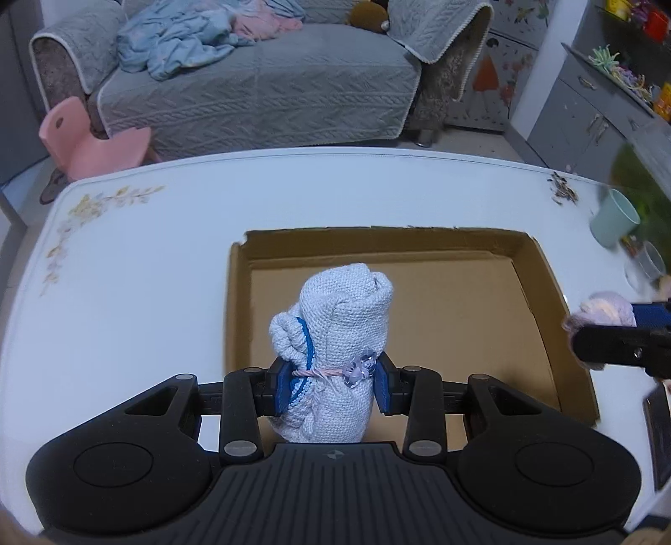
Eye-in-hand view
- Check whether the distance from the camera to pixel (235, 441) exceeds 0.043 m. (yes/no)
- yes
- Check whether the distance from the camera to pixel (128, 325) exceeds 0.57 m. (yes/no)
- no
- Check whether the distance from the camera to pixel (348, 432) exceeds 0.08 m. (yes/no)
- yes
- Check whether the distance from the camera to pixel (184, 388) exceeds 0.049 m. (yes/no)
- yes
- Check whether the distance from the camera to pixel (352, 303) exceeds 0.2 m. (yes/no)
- no
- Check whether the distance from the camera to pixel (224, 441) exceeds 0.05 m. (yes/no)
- yes
